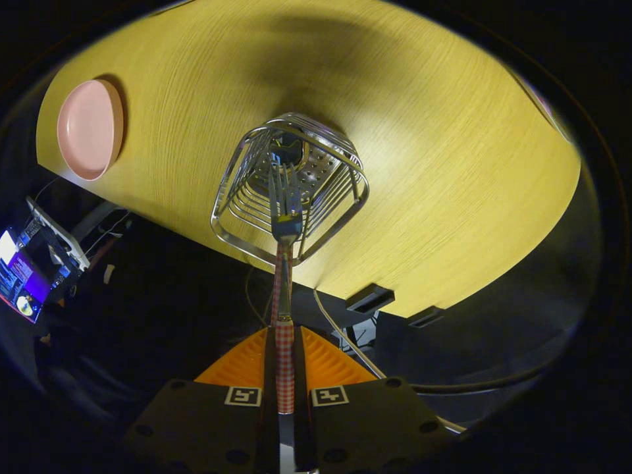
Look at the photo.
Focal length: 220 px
Q: How far is the yellow wooden table at (420, 151) from where the picture was taken?
a. 53 millimeters b. 307 millimeters c. 171 millimeters d. 96 millimeters
A: c. 171 millimeters
Q: What's the distance to the spot at pixel (205, 134) from the camera position?
a. 178 millimeters b. 256 millimeters
A: a. 178 millimeters
Q: What's the as-the-crow-flies distance from the yellow wooden table at (420, 151) to the spot at pixel (149, 118)?
a. 141 millimeters b. 292 millimeters
A: b. 292 millimeters
Q: Straight-line distance, the spot at pixel (250, 264) to the spot at pixel (324, 171)?
a. 103 millimeters b. 490 millimeters c. 225 millimeters
A: c. 225 millimeters
